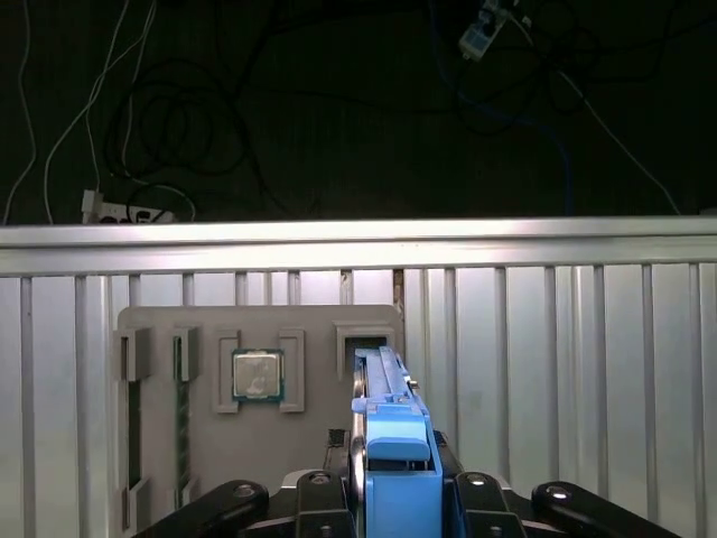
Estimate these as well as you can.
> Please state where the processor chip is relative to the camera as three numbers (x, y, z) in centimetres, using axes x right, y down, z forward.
(-7.1, 6.7, 31.4)
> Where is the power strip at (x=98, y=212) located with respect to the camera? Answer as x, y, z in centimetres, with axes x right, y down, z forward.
(-66.0, -15.8, 111.2)
